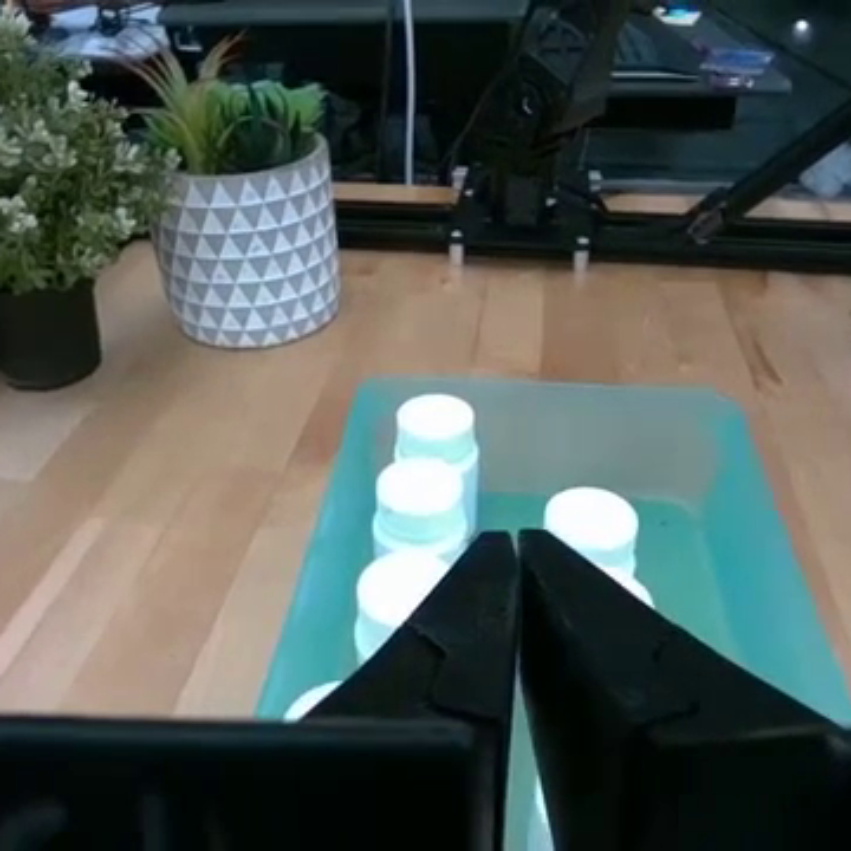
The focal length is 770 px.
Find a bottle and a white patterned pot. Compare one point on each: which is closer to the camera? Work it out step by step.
Bottle: at (421, 518), depth ≈ 31.2 cm
White patterned pot: at (249, 247), depth ≈ 51.0 cm
Compare the depths: 31.2 < 51.0
Answer: bottle
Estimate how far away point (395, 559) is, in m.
0.29
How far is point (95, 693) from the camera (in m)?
0.32
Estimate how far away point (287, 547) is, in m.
0.39
